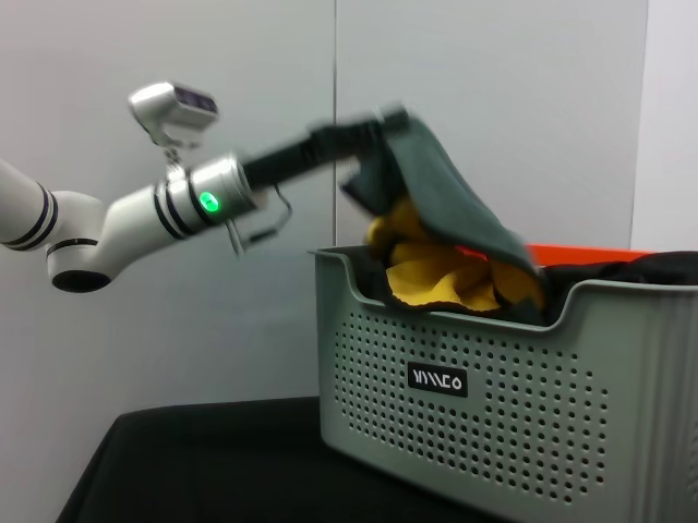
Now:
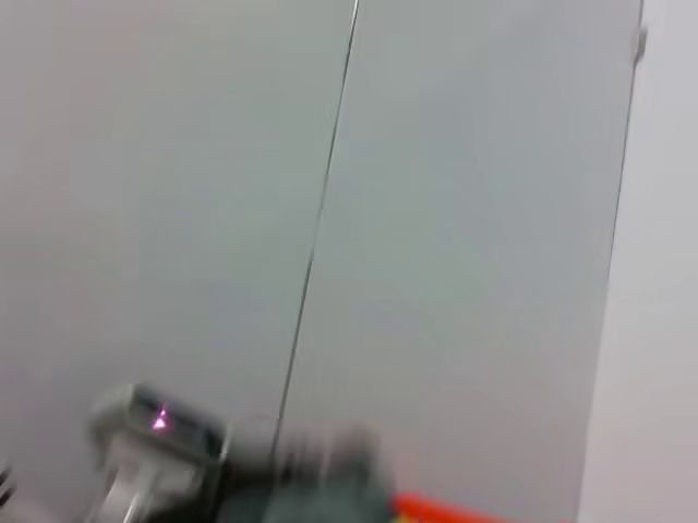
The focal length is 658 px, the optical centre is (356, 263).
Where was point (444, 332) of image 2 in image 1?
[476, 100]
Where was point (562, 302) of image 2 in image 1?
[595, 49]
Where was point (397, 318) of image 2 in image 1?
[427, 93]
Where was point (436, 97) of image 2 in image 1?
out of view
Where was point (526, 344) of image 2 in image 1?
[560, 100]
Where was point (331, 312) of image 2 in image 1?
[359, 96]
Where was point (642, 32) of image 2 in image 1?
out of view
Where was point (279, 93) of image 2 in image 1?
out of view
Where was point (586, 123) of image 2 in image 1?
out of view
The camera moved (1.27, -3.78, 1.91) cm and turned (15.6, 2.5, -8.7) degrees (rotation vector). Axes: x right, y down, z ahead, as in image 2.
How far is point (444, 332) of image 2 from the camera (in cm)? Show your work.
Same point in image 1: (476, 100)
Lens distortion: small
Corrected for the turn = (476, 100) rotated by (-15.6, -2.5, 8.7) degrees = (453, 299)
Disparity in y = 299 - 332 = -33 px
Pixels from centre = 299 - 263 = 36 px
Depth = (focal length * move down - pixels from centre * move ahead) / disparity = (658 * (-3.78) - 36 * 1.91) / (-33) = (-2487.24 - 68.76) / (-33) = -2556 / (-33) = 77.5 cm
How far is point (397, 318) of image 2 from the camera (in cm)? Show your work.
Same point in image 1: (427, 93)
Lens distortion: small
Corrected for the turn = (427, 93) rotated by (-15.6, -2.5, 8.7) degrees = (407, 285)
Disparity in y = 285 - 318 = -33 px
Pixels from centre = 285 - 263 = 22 px
Depth = (focal length * move down - pixels from centre * move ahead) / disparity = (658 * (-3.78) - 22 * 1.91) / (-33) = (-2487.24 - 42.02) / (-33) = -2529.26 / (-33) = 76.6 cm
